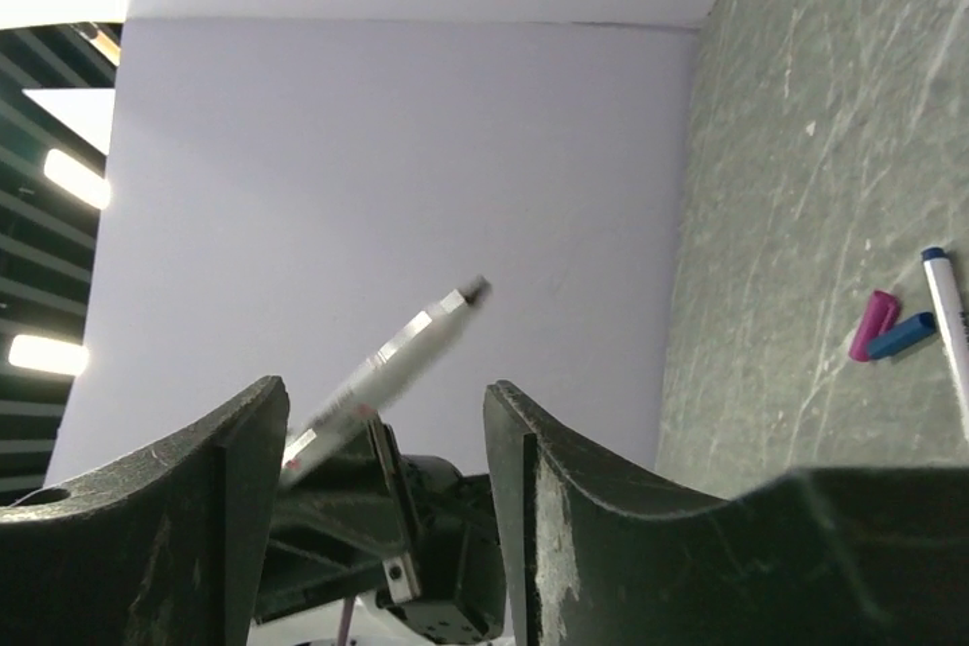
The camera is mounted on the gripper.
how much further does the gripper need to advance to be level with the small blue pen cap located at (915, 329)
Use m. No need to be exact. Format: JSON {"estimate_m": 0.11}
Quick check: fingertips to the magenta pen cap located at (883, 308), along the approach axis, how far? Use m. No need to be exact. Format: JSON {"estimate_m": 0.14}
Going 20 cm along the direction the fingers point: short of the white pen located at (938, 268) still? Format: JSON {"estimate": false}
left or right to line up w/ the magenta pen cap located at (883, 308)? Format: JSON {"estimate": "right"}
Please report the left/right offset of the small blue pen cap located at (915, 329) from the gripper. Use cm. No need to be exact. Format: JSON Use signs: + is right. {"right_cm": 27}
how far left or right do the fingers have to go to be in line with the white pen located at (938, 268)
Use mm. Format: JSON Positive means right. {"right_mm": 271}
